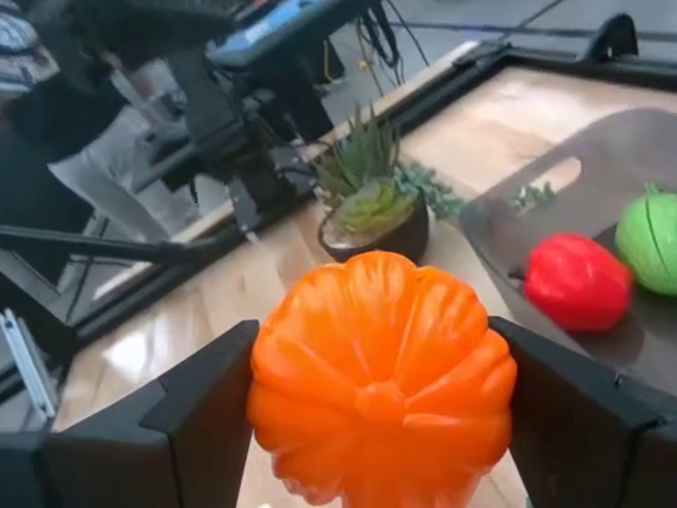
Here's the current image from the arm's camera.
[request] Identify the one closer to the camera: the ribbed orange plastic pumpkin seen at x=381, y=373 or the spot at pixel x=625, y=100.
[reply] the ribbed orange plastic pumpkin seen at x=381, y=373
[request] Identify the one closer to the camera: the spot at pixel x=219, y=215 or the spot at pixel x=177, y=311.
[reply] the spot at pixel x=177, y=311
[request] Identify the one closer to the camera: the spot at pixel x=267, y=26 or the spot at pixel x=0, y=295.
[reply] the spot at pixel x=0, y=295
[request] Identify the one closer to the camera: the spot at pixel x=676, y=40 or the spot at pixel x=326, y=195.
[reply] the spot at pixel x=326, y=195
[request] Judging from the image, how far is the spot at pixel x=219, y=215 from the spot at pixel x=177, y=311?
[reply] 0.211 meters
